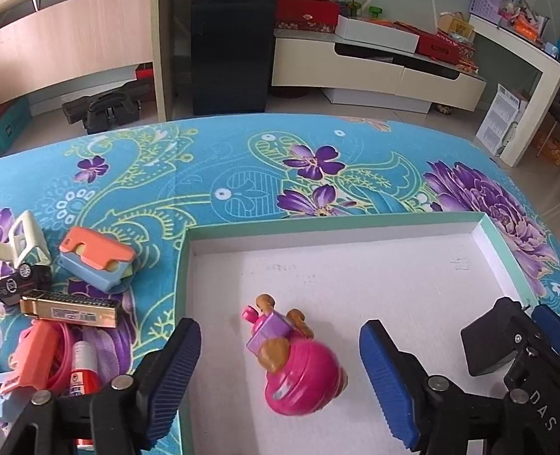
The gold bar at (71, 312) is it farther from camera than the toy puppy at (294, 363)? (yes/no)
yes
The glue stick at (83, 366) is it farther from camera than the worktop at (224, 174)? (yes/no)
no
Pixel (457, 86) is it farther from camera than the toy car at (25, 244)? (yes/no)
yes
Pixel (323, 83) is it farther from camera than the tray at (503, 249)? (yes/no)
yes
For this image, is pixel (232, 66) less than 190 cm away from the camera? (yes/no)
yes
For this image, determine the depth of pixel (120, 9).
around 87.4 cm
